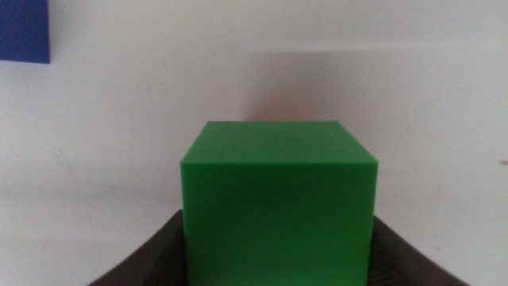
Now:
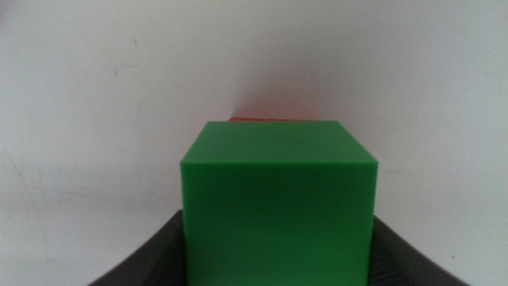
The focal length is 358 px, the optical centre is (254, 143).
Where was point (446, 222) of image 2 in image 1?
[434, 218]
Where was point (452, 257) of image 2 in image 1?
[441, 249]
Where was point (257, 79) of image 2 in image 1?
[265, 92]
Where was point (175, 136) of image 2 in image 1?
hidden
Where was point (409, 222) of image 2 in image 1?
[400, 216]
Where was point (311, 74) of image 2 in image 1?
[310, 87]
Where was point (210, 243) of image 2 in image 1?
moved
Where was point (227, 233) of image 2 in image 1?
moved
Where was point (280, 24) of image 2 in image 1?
[283, 46]
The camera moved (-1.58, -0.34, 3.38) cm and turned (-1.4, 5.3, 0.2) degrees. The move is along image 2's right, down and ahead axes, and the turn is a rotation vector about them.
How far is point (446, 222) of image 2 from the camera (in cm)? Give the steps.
Match in image 1: (434, 218)
Lens distortion: small
Without the rotation = (434, 218) rotated by (1.4, -5.3, -0.2) degrees = (394, 206)
Disparity in x = 394 − 446 = -52 px
Pixels from centre = 394 − 254 = 140 px
Depth = (focal length × move right − pixels from centre × move ahead) ÷ disparity = (358 × (-1.58) − 140 × 3.38) ÷ (-52) = (-565.64 − 473.2) ÷ (-52) = -1038.84 ÷ (-52) = 20.0 cm
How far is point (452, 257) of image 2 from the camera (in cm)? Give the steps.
Match in image 1: (441, 249)
Lens distortion: small
Without the rotation = (441, 249) rotated by (1.4, -5.3, -0.2) degrees = (400, 235)
Disparity in x = 400 − 452 = -52 px
Pixels from centre = 400 − 254 = 146 px
Depth = (focal length × move right − pixels from centre × move ahead) ÷ disparity = (358 × (-1.58) − 146 × 3.38) ÷ (-52) = (-565.64 − 493.48) ÷ (-52) = -1059.12 ÷ (-52) = 20.4 cm
